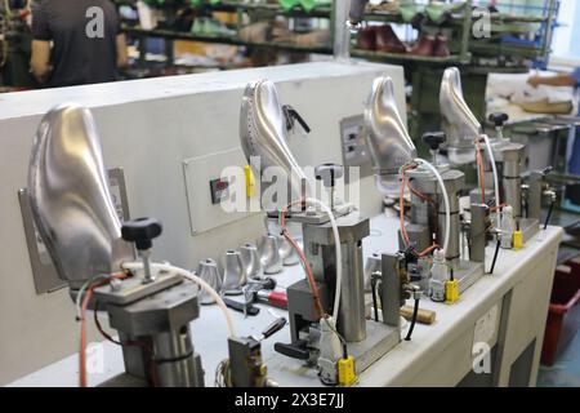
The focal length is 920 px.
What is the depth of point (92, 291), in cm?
129.7
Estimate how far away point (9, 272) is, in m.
1.56
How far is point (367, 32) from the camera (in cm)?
314.2
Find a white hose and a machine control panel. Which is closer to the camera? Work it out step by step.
White hose: at (337, 249), depth ≈ 146.4 cm
Machine control panel: at (355, 146), depth ≈ 220.3 cm
Depths: 146.4 < 220.3
Closer: white hose
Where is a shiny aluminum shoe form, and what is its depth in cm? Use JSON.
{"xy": [74, 198], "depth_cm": 131.9}
